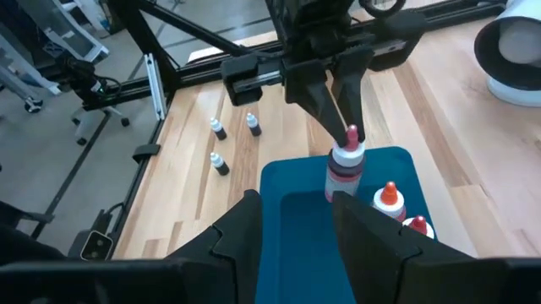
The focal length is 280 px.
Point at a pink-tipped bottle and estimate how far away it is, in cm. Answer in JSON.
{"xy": [347, 157], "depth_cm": 23.5}
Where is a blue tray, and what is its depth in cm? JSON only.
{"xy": [303, 278], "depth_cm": 33.4}
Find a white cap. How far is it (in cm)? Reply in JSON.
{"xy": [216, 160], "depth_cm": 44.8}
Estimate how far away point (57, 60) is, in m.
0.638
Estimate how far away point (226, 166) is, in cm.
46.7
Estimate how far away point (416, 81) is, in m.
0.494
